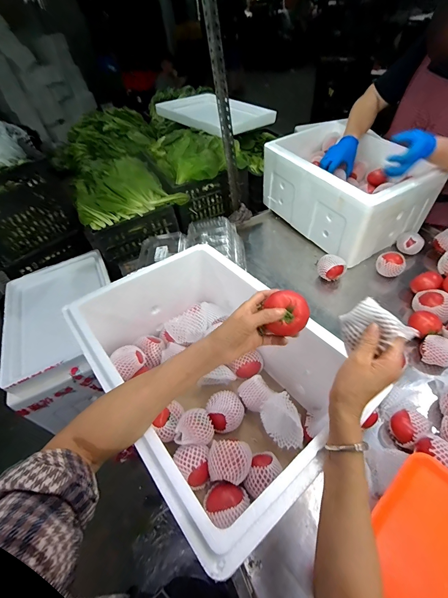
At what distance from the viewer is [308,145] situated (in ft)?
3.639

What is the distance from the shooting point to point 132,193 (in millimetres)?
1035

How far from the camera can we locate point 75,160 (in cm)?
128.6

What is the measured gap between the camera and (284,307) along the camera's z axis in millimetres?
405

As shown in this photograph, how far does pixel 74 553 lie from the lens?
26.8 cm

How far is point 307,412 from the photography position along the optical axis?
0.588m

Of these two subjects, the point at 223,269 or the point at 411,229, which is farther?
the point at 411,229

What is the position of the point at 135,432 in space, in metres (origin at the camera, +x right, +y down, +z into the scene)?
(-0.113, 0.169, 0.366)

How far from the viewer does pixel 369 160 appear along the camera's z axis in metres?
1.060

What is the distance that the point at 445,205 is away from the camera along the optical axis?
3.327 feet

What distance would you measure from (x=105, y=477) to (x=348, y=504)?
112.2 cm

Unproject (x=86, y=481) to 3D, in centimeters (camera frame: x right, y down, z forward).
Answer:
(-14.5, 19.2, 30.4)

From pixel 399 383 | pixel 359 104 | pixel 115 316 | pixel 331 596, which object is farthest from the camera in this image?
pixel 359 104

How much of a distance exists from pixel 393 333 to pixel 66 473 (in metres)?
0.397

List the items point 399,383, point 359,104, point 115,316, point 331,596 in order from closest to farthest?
point 331,596 < point 115,316 < point 399,383 < point 359,104

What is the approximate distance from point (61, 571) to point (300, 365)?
0.510 meters

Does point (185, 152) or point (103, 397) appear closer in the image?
point (103, 397)

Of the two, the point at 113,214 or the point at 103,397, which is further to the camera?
the point at 113,214

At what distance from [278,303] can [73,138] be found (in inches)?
64.63

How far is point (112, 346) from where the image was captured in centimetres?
66.3

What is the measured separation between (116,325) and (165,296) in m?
0.129

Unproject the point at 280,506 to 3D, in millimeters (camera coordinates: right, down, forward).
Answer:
(65, 242, 336)

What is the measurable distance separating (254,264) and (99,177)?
2.139ft
